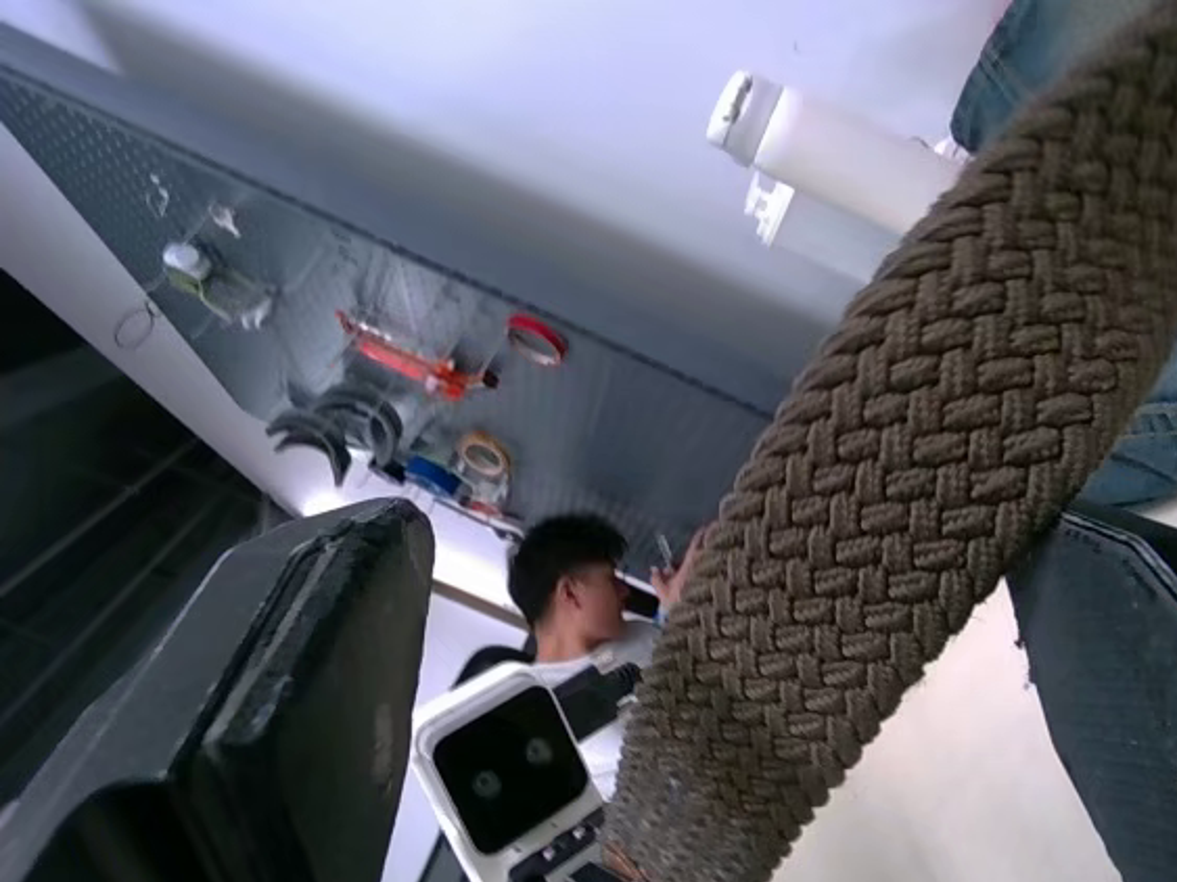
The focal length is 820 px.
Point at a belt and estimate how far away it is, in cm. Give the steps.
Location: (920, 460)
Edge pixels: (826, 343), (1051, 521)
Size in the image = √((1051 - 826)² + (521 - 343)²) = 287 px
True size ≈ 2.9 cm
Depth = focal length · true size / size in the image = 820 · 2.9 / 287 = 8.3 cm
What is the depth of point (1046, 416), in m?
0.078
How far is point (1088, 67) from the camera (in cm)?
7.7
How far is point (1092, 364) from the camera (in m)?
0.080
